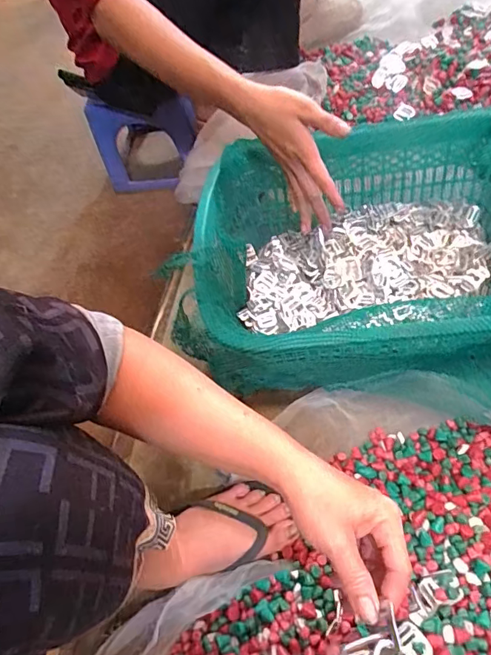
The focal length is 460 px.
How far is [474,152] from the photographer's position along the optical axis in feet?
2.213

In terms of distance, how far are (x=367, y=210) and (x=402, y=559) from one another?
54.3 centimetres

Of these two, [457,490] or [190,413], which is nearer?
[190,413]

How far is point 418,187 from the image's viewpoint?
72.5cm

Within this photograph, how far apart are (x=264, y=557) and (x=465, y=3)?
4.206 feet

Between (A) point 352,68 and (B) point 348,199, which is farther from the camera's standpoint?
(A) point 352,68

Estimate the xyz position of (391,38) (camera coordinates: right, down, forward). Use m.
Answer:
(0.335, -0.652, 1.083)

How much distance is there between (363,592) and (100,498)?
0.190m

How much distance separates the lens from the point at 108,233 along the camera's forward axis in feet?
3.754

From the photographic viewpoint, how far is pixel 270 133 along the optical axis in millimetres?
532

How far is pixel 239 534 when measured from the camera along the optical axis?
515 mm

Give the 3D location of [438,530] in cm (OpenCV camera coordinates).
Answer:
(20.7, 21.9, 47.8)

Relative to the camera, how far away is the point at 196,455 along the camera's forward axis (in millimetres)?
370

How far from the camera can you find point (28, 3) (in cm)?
192.3

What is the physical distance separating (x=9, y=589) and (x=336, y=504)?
0.671 ft

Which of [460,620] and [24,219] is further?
[24,219]

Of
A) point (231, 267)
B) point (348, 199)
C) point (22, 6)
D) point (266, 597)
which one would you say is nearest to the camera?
point (266, 597)

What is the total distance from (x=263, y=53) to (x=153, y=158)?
0.487 metres

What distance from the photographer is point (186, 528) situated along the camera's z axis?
523mm

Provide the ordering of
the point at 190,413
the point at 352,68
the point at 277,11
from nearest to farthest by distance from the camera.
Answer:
1. the point at 190,413
2. the point at 277,11
3. the point at 352,68

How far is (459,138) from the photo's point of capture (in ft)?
2.155

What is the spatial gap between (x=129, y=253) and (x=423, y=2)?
0.922 m

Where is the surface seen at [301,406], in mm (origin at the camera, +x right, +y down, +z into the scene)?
(73, 103, 589)
